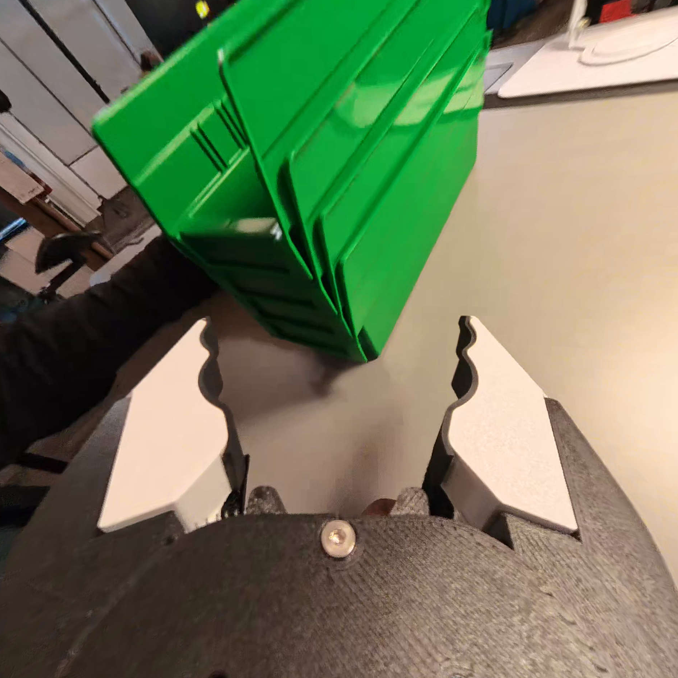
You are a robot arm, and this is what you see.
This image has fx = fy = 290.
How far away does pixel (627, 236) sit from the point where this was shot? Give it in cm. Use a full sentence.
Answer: From the viewpoint of this photo, pixel (627, 236) is 20.3 cm away.
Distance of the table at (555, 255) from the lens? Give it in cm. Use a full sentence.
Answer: Measured from the camera, the table at (555, 255) is 21.7 cm away.
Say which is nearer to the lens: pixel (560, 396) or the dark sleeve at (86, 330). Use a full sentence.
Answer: The nearer to the camera, of pixel (560, 396) and the dark sleeve at (86, 330), is pixel (560, 396).
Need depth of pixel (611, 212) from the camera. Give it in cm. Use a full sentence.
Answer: As far as I can tell, pixel (611, 212) is 22.0 cm from the camera.
